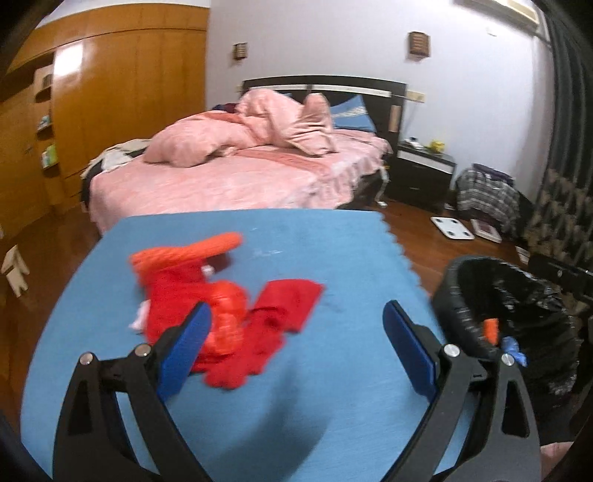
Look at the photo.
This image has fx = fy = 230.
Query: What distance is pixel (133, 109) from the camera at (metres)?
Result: roughly 1.955 m
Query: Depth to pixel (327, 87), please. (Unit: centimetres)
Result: roughly 189.7 cm
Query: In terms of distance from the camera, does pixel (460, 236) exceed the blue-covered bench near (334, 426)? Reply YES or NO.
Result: YES
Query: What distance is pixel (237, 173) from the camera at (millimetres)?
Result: roughly 801 mm
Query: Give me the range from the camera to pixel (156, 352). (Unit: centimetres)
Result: roughly 6.5 cm
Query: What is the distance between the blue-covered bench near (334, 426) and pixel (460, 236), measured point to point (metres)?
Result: roughly 1.712 m
